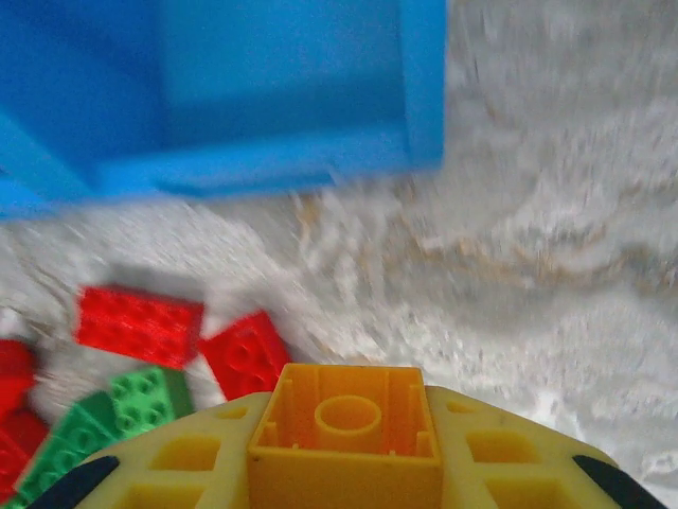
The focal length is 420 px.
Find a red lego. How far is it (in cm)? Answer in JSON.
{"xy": [246, 355], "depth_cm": 19.9}
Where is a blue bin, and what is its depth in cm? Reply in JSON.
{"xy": [144, 100], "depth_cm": 20.4}
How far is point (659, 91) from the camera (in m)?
0.178
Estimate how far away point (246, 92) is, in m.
0.211
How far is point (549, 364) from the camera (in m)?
0.191
